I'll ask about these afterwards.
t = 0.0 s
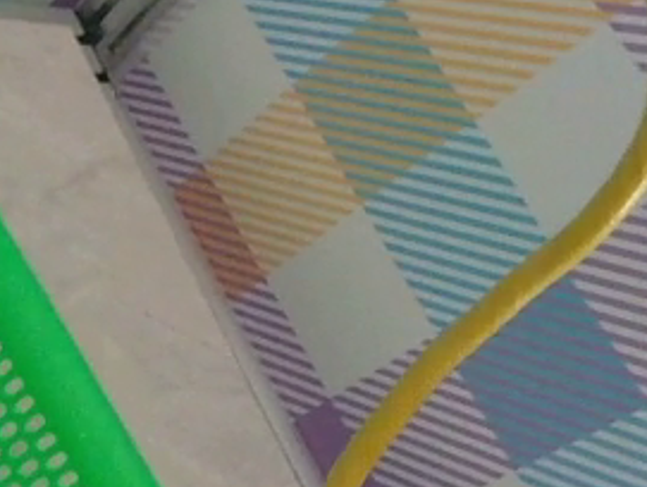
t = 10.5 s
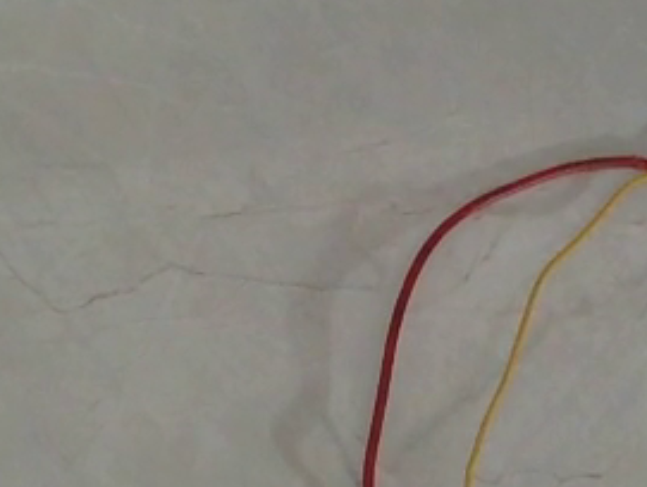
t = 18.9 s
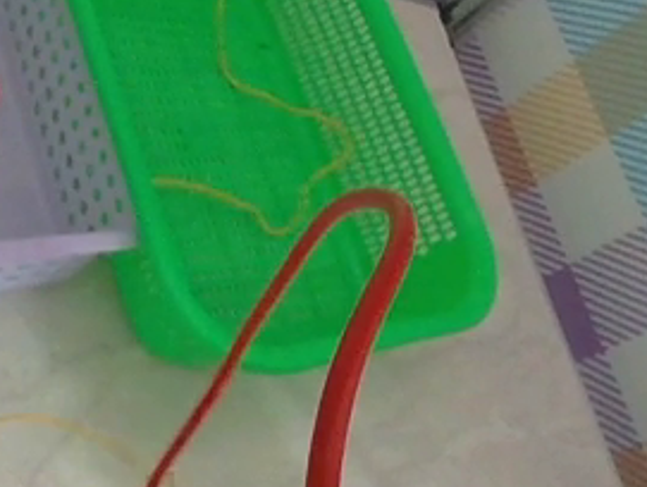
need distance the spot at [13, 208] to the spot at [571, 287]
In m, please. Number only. 0.552
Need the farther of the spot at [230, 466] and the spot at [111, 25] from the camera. spot at [111, 25]
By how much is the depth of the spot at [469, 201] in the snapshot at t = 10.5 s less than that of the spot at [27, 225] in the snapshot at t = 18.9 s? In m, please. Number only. 0.247
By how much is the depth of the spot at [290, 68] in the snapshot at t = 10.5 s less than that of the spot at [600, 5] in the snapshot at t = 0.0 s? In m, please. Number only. 0.183
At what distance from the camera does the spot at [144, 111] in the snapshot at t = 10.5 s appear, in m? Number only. 0.283
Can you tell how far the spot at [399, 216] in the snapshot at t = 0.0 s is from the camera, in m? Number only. 0.548
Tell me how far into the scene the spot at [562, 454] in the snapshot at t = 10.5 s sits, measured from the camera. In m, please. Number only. 0.270
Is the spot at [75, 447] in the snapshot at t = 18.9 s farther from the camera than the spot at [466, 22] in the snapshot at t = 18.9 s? nope
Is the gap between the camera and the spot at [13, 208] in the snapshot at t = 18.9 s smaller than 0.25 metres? nope
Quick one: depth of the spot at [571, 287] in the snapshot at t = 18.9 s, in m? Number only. 0.892
